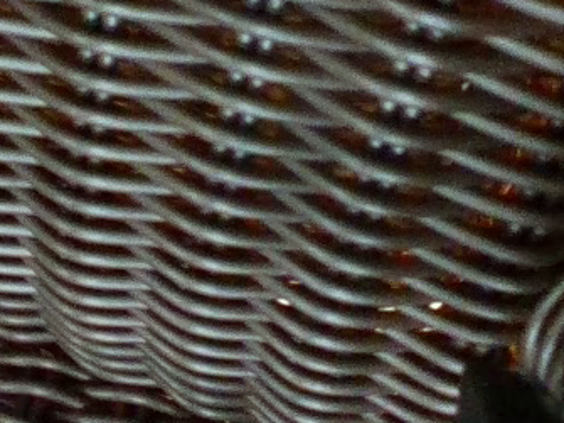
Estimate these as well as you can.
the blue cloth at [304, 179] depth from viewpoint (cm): can't see any blue cloth
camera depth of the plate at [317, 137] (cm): not in the image
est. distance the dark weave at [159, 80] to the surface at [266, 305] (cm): 4.9
